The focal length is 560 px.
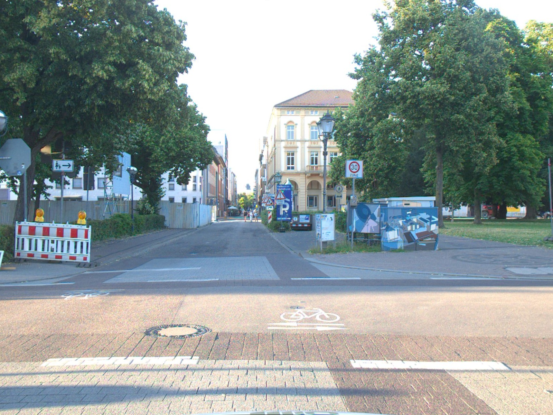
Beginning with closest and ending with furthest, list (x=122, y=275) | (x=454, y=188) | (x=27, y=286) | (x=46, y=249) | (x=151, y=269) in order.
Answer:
(x=27, y=286) < (x=122, y=275) < (x=151, y=269) < (x=46, y=249) < (x=454, y=188)

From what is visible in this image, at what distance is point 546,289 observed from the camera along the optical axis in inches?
378

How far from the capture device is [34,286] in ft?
35.0

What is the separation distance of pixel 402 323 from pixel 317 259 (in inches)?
362

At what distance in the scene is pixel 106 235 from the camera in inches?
1035

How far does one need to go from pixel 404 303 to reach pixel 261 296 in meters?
2.17

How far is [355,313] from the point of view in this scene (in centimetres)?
745

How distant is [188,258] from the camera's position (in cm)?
1711

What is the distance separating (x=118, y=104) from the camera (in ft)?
59.3

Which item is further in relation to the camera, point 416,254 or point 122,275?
point 416,254

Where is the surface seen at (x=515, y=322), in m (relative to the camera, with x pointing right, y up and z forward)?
(3.02, -1.38, 7.12)

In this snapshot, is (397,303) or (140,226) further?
(140,226)

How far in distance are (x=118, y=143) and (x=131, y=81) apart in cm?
1023

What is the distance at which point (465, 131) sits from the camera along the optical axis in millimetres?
29352

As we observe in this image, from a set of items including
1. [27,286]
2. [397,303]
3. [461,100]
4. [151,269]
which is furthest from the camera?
[461,100]

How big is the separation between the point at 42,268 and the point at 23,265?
804mm

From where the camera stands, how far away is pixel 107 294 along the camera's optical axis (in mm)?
9181

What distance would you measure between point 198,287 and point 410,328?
449 cm

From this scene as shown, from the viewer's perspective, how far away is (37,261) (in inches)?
613

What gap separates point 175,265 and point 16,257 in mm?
4673

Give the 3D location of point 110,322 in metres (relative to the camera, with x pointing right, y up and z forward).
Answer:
(-2.07, -1.37, 6.94)

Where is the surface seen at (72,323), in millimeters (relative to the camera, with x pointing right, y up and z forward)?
(-2543, -1377, 6899)

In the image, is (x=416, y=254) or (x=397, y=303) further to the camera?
(x=416, y=254)
